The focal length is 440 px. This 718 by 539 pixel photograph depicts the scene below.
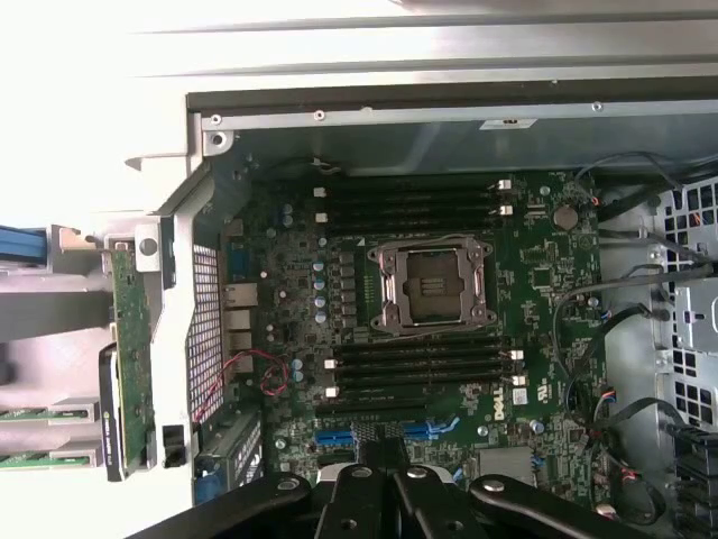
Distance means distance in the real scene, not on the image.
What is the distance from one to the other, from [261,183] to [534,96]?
8.54 inches

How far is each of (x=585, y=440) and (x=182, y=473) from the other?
0.300 m

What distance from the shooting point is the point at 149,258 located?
224mm

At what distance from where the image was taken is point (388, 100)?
21.4 cm

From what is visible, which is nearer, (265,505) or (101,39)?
(265,505)

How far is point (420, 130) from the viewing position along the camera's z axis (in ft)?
0.848

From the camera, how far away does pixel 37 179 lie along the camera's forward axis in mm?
375

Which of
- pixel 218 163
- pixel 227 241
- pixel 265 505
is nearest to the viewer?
pixel 265 505

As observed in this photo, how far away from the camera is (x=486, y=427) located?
1.183 ft

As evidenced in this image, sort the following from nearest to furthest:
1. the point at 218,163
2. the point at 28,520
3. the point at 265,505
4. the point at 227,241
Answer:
1. the point at 265,505
2. the point at 218,163
3. the point at 227,241
4. the point at 28,520

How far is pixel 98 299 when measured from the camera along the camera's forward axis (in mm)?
360

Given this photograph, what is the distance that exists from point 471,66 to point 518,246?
0.538 feet

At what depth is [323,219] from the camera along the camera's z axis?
0.342m

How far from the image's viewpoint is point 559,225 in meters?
0.361

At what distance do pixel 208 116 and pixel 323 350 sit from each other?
205 mm

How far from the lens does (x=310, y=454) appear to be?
356mm

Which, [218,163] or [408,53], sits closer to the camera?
[218,163]

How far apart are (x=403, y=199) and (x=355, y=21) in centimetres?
16.6

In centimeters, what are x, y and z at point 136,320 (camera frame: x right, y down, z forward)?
(-16.3, 3.4, 32.3)

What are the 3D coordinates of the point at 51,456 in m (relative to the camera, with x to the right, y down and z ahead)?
(-0.241, 0.142, 0.342)

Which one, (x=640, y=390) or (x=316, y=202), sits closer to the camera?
(x=316, y=202)

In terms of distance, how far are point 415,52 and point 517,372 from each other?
0.935ft

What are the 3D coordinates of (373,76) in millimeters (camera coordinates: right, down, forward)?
(13, -172, 383)
